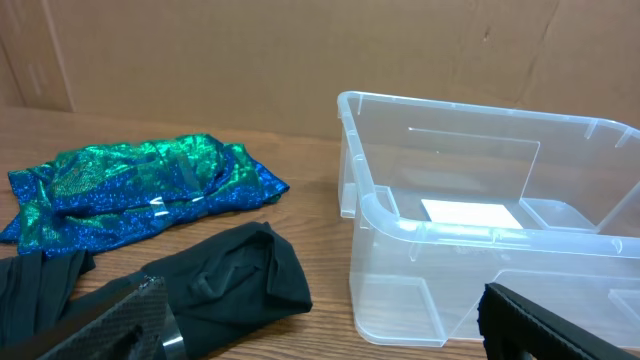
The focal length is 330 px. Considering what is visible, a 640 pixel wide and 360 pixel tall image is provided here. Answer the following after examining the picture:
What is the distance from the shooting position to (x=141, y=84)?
1.893 ft

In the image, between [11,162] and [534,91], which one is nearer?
[11,162]

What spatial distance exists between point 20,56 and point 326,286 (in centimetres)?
65.9

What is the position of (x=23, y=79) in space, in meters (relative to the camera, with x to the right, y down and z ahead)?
(-0.533, -0.182, 0.575)

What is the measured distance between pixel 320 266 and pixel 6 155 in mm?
473

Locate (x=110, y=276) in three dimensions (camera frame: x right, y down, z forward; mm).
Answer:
(-194, 88, 296)

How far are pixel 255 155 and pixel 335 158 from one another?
0.134 m

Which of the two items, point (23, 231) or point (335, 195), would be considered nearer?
point (23, 231)

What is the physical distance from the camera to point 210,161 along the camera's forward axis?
422mm

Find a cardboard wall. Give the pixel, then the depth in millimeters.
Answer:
[299,50], 547 millimeters

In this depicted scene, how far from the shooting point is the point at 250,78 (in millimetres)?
571

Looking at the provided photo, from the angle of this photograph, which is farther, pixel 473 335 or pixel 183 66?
pixel 183 66

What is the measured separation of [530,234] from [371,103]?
26.1 cm

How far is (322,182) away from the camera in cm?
48.1

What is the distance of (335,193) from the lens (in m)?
0.461

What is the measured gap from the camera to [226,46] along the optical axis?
0.544 metres

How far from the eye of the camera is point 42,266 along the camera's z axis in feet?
0.878

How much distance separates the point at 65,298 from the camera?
0.253 m
